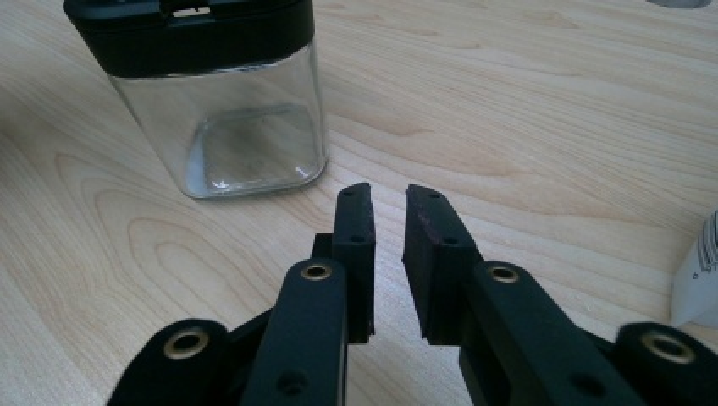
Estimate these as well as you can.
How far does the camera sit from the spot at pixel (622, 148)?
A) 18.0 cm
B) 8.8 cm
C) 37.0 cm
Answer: A
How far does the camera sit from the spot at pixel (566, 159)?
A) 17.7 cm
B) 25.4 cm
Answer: A
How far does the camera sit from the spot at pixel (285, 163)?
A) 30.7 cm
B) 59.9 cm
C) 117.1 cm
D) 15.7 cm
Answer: D
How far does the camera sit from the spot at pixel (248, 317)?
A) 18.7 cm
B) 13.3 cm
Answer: B
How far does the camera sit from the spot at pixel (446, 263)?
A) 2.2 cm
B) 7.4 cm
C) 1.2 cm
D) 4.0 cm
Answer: B
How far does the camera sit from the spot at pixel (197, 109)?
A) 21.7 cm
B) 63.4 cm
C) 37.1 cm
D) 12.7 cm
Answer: D
